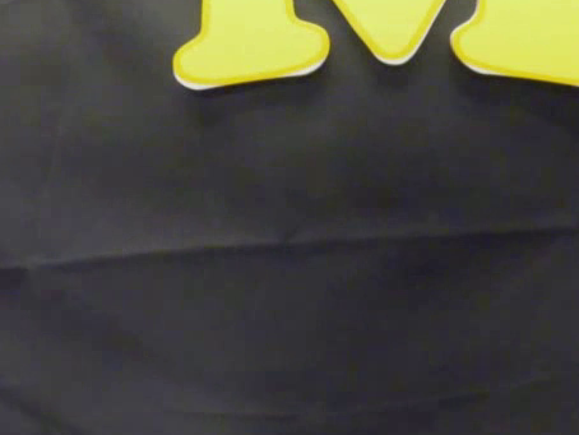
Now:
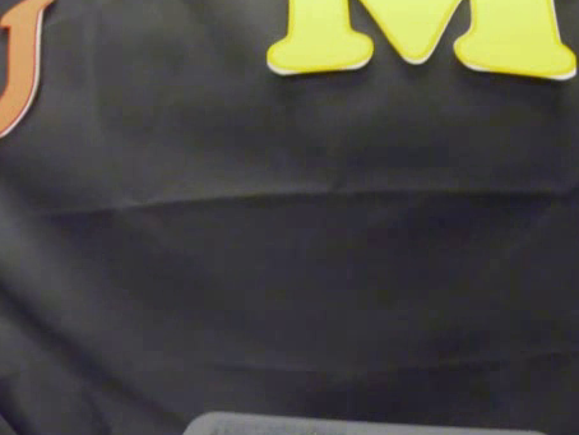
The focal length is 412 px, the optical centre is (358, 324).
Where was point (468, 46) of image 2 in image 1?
[472, 39]
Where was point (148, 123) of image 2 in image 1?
[40, 164]
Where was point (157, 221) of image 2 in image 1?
[74, 281]
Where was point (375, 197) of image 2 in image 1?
[337, 245]
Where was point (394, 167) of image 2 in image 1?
[362, 207]
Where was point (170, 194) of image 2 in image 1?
[81, 250]
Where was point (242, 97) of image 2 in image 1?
[145, 124]
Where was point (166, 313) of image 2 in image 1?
[107, 372]
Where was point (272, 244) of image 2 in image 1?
[212, 304]
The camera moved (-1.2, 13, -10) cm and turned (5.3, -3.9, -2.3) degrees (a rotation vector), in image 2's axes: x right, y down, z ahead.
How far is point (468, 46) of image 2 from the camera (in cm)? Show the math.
In image 1: (472, 39)
Lens distortion: too large to triangulate
Estimated depth ≈ 34.4 cm
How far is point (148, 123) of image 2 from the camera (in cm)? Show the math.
In image 1: (40, 164)
Lens distortion: too large to triangulate
Estimated depth ≈ 40.2 cm
